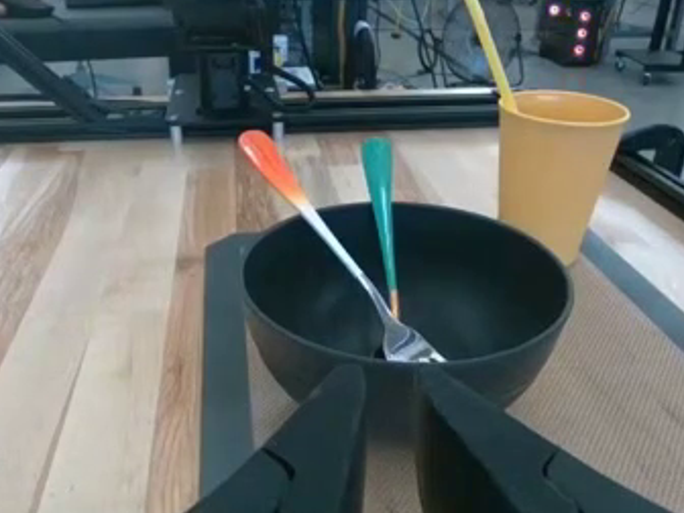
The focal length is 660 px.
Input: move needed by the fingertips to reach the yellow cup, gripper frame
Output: right by 12.8 cm, up by 0.4 cm and forward by 29.9 cm
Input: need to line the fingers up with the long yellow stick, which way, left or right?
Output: right
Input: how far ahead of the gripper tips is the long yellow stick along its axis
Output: 33.1 cm
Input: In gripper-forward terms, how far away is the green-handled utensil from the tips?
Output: 26.9 cm
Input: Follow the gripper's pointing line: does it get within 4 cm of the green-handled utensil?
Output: yes
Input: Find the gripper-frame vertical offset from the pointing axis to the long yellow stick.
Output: up by 2.6 cm
